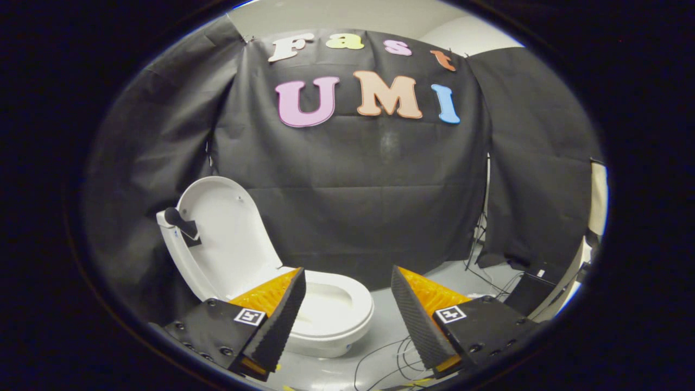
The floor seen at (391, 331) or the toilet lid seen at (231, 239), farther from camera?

floor

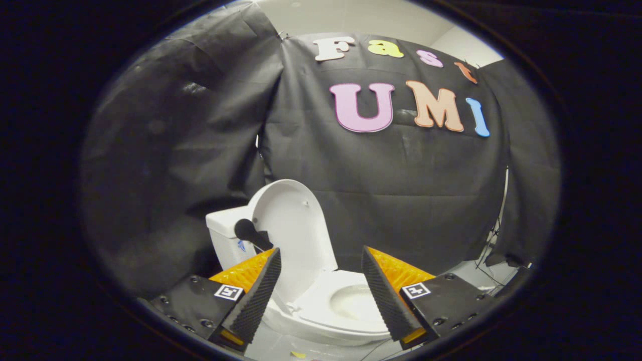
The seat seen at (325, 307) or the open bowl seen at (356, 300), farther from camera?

open bowl

